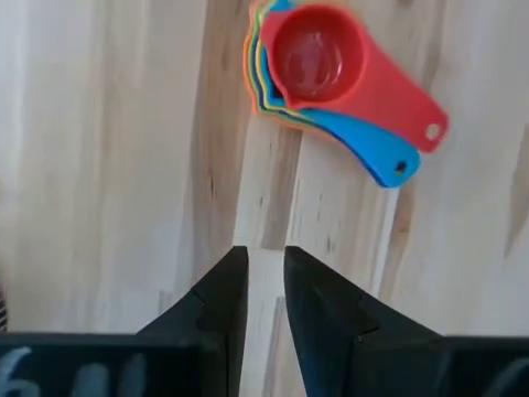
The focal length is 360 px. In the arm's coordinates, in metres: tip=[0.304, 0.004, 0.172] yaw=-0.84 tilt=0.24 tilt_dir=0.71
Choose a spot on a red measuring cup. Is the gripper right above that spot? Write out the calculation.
Red measuring cup: at (336, 76)
Where the gripper would land: (249, 199)
Gap right in the picture ≈ 0.055 m
Gap up in the picture ≈ 0.087 m
Picture right, in the arm's axes = (cos(yaw), sin(yaw)) = (cos(-0.84), sin(-0.84)) = (0.667, -0.745)
Picture up, in the arm's axes = (-sin(yaw), cos(yaw)) = (0.745, 0.667)
Move = gap right * picture right + gap up * picture up = 0.055 * (0.667, -0.745) + 0.087 * (0.745, 0.667) = (0.102, 0.017) m
Goal = tip + move = (0.304, 0.004) + (0.102, 0.017) = (0.406, 0.021) m
Length of the move = sqrt(0.102^2 + 0.017^2) = 0.103 m
Lined up (within 0.02 m)? 0.103 >= 0.02, so no
